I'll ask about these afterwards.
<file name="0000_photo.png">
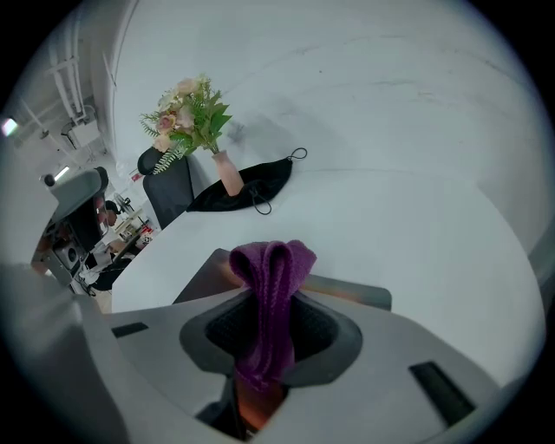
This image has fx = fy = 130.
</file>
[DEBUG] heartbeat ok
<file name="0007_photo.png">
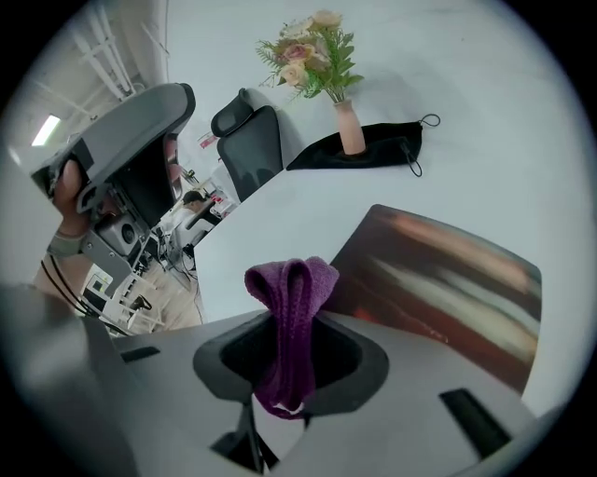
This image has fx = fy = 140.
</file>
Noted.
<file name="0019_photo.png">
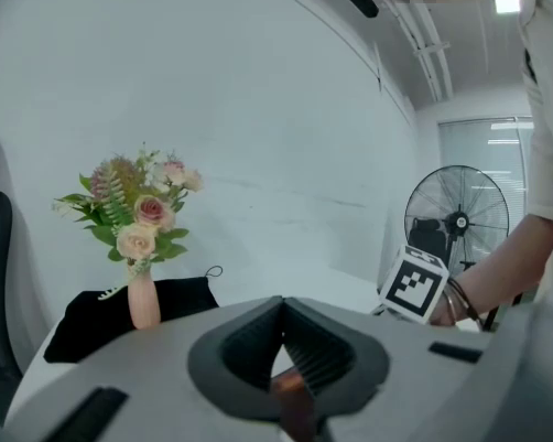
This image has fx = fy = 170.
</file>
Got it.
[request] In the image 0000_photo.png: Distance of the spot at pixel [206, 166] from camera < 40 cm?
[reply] nope
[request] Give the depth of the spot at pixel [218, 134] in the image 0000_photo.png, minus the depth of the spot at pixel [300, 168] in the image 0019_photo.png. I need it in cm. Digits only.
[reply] -35.8
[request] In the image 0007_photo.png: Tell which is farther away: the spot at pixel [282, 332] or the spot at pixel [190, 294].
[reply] spot at pixel [190, 294]
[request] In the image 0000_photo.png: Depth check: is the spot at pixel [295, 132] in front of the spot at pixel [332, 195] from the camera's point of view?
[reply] nope
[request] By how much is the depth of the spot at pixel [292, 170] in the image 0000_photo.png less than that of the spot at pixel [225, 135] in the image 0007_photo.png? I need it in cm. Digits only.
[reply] 28.5
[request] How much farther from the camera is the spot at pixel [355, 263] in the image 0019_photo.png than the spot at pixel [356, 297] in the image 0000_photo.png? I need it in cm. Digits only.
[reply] 79.5
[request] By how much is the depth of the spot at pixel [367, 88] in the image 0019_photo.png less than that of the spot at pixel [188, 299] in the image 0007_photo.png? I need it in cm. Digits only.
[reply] 70.6
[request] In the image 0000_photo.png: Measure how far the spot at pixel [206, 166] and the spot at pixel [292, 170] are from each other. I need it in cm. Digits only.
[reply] 44.3
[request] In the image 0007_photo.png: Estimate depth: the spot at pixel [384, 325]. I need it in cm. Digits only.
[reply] 9.5
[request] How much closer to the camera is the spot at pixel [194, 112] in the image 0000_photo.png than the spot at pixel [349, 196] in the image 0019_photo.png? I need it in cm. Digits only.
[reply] 59.8
